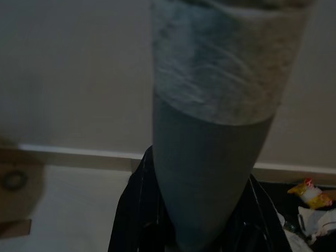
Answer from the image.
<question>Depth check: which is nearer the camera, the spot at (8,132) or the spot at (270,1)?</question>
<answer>the spot at (270,1)</answer>
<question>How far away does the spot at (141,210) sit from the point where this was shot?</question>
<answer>6.4 centimeters</answer>
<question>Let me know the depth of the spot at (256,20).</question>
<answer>6.3 centimeters</answer>
